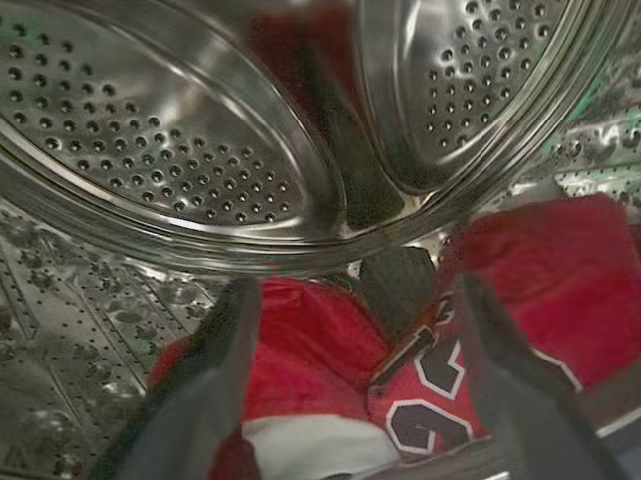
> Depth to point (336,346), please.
10.7 inches
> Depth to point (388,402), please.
9.7 inches
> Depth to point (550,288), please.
10.3 inches
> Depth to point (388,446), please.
9.1 inches
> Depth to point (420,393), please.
9.6 inches
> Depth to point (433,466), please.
7.9 inches
